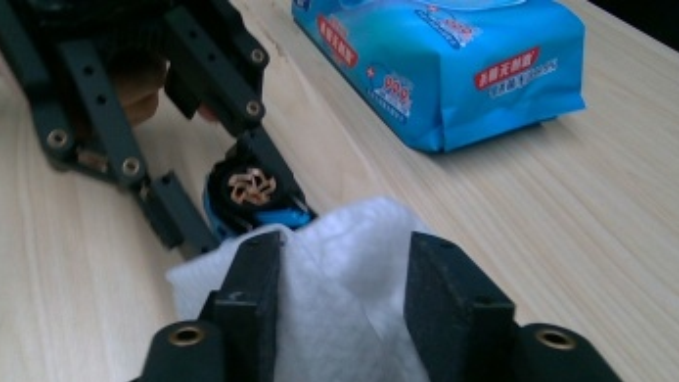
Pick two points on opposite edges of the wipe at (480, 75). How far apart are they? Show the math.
Physical span ≈ 14.7 cm
Endpoints: (343, 75), (580, 75)
Apparent span = 580 - 343 = 237 px
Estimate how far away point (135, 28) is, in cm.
15.4
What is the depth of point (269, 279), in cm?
7.8
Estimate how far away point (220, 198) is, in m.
0.151
